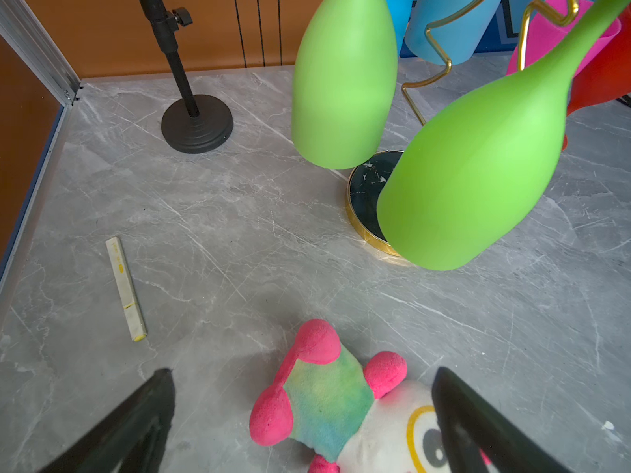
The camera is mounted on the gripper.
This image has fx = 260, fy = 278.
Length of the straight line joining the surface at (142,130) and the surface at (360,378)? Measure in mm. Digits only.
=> 465
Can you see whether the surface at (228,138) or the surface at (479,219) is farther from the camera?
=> surface at (228,138)
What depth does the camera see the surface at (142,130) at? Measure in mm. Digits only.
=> 420
